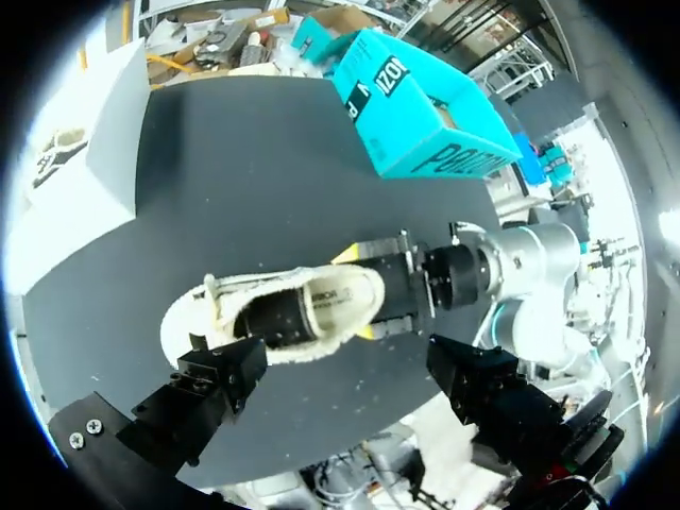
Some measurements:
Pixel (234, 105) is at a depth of 27.3 centimetres.
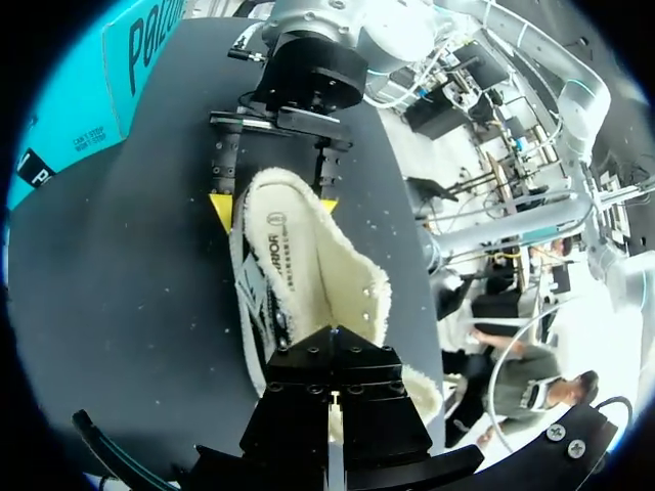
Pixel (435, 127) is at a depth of 177.0 centimetres.
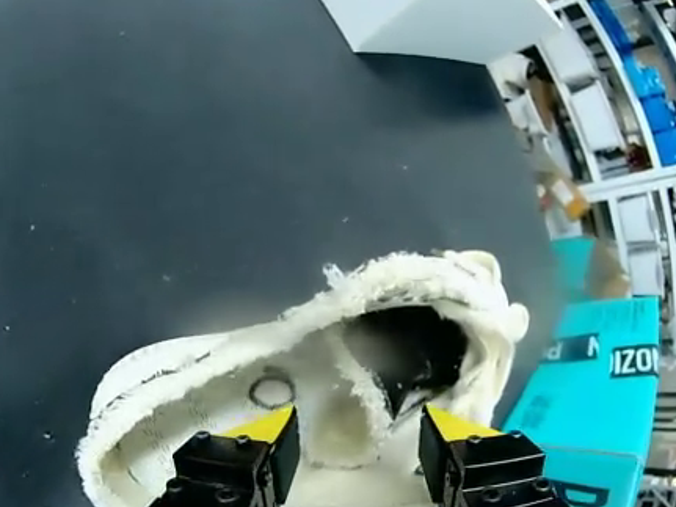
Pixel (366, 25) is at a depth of 22.5 centimetres.
